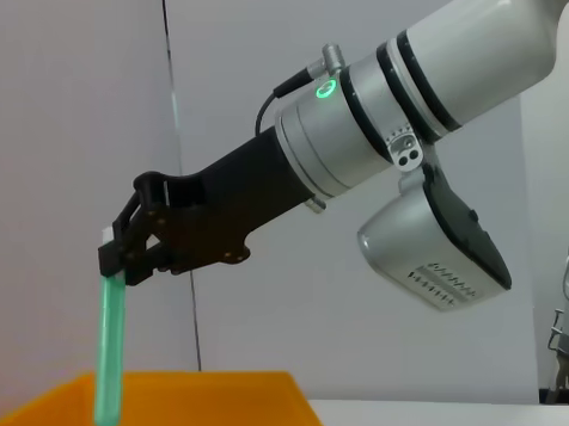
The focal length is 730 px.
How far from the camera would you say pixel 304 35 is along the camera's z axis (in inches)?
32.12

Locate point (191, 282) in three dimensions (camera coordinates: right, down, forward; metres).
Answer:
(-0.112, 0.084, 0.883)

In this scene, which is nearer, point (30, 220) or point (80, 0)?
point (30, 220)

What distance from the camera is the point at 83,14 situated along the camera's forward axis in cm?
71.7

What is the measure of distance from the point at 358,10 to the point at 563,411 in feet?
1.559

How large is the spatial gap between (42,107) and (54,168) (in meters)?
0.054

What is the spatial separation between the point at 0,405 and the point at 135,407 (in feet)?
0.346

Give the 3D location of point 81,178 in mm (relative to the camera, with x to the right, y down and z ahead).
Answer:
(-191, -33, 696)

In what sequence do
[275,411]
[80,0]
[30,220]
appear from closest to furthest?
[275,411]
[30,220]
[80,0]

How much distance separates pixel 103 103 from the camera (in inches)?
29.05

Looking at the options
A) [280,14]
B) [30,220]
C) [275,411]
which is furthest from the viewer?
[280,14]

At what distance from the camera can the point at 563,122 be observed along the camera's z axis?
7.858 ft

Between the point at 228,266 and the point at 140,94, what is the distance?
0.730 feet

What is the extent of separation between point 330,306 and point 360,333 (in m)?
0.046

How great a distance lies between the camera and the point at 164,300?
824mm

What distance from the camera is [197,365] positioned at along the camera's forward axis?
2.926 feet

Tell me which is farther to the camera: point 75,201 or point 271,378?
point 75,201

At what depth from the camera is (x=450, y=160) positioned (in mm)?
785

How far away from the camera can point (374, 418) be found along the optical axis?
765 mm

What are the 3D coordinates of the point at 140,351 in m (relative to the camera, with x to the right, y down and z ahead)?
(-0.151, 0.146, 0.773)

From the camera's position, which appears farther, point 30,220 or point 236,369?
point 236,369

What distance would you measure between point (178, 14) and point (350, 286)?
374 millimetres

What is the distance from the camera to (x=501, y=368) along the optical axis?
795 millimetres
